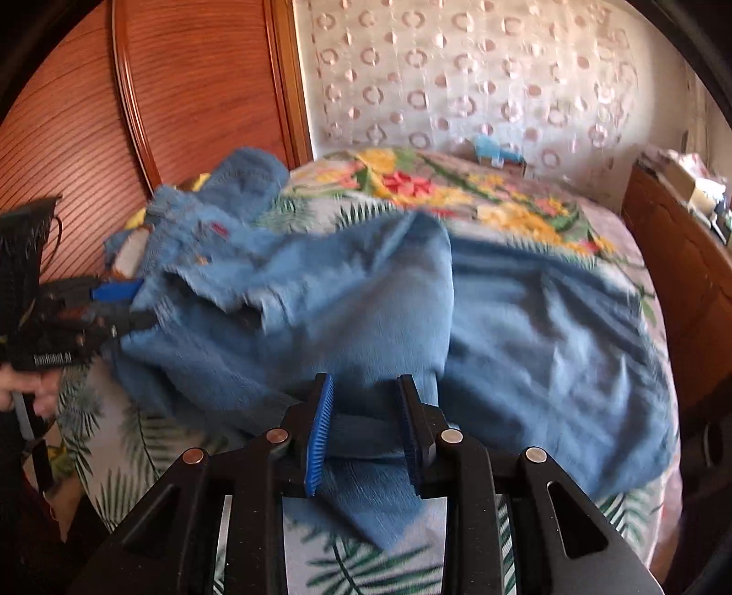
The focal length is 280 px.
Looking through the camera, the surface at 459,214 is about 0.84 m away.
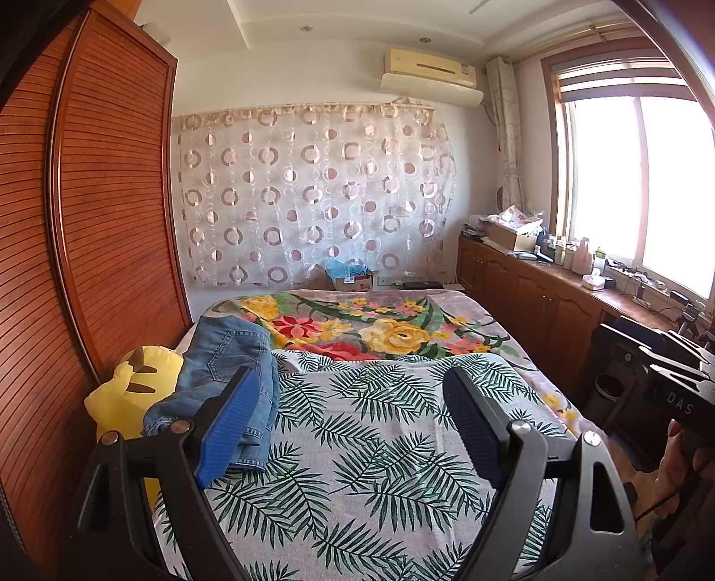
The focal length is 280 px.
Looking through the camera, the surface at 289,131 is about 1.73 m away.
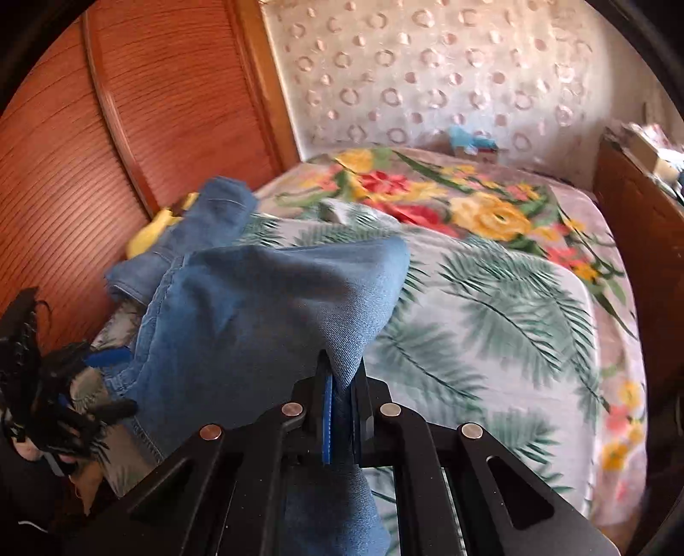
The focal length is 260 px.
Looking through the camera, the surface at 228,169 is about 0.95 m away.
